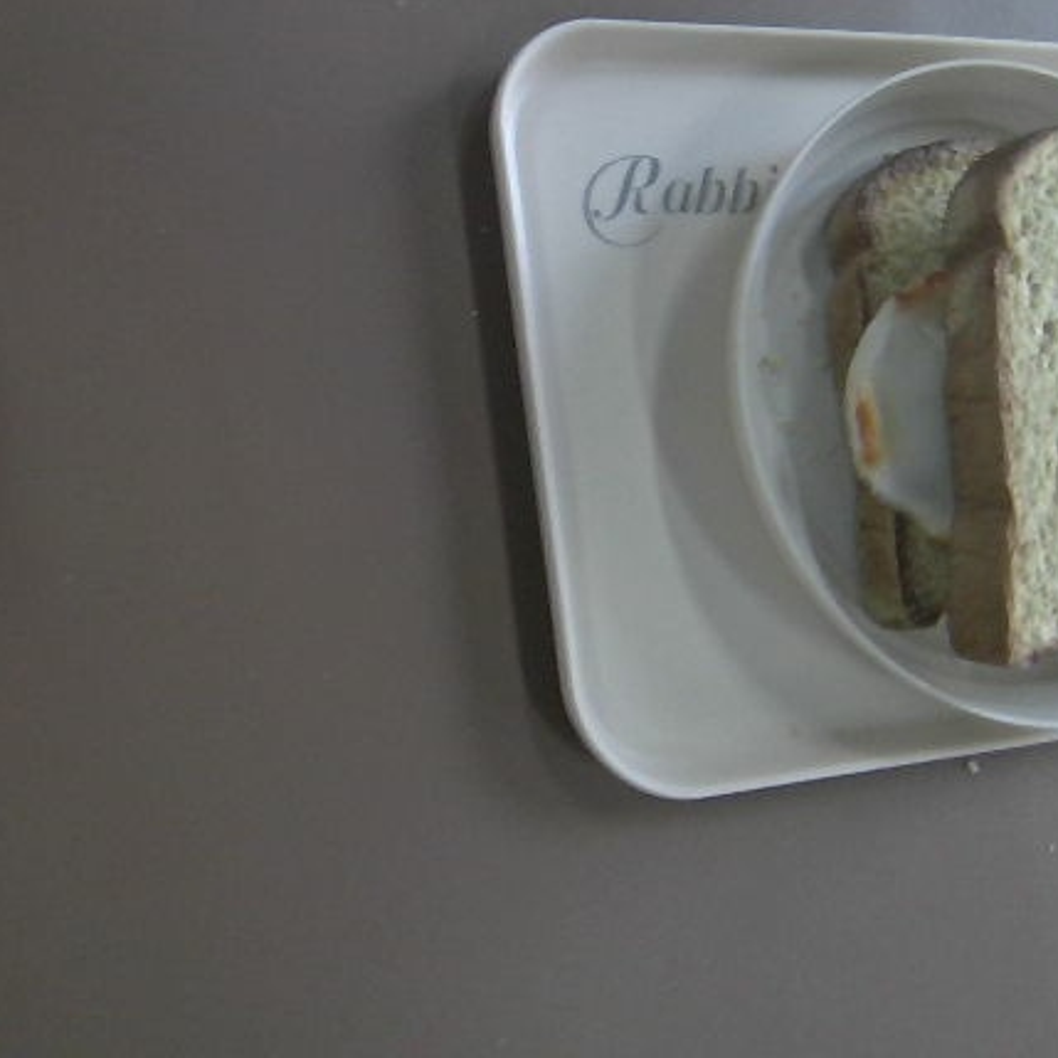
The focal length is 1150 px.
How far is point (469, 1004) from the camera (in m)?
0.301
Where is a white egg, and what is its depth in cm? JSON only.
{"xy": [893, 405], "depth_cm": 32.0}
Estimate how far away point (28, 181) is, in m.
0.293
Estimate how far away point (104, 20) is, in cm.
30.3
